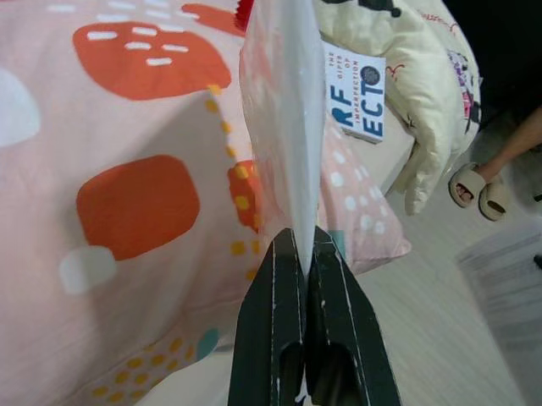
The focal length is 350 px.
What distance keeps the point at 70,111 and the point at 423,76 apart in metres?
0.646

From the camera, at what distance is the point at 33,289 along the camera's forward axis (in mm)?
170

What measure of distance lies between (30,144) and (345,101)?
0.478m

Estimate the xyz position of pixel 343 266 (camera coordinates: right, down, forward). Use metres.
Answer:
(0.017, 0.016, 0.080)

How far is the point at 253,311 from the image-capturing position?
0.072m

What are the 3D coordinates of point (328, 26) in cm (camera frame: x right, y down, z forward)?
(11.9, -36.6, 72.2)

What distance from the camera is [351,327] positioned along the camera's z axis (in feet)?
0.222

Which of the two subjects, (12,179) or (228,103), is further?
(228,103)

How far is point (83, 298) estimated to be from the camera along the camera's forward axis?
180 millimetres

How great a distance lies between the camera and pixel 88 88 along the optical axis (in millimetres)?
207

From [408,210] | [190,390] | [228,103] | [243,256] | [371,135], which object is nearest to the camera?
[243,256]

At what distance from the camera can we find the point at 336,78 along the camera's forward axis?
22.53 inches

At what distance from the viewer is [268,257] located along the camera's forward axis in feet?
0.271

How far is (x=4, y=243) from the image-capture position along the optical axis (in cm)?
16.8

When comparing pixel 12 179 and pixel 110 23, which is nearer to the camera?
pixel 12 179

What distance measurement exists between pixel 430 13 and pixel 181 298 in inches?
42.83

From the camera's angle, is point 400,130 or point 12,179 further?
point 400,130

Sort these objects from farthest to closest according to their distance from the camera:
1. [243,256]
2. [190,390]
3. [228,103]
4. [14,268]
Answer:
[190,390] > [228,103] > [243,256] > [14,268]

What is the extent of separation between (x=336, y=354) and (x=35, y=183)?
18.2 centimetres

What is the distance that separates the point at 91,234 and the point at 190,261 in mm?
56

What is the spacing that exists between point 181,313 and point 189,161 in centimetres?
9.4

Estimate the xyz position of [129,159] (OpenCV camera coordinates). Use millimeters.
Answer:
(-83, -23, 200)

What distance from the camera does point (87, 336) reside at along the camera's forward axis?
0.182 meters
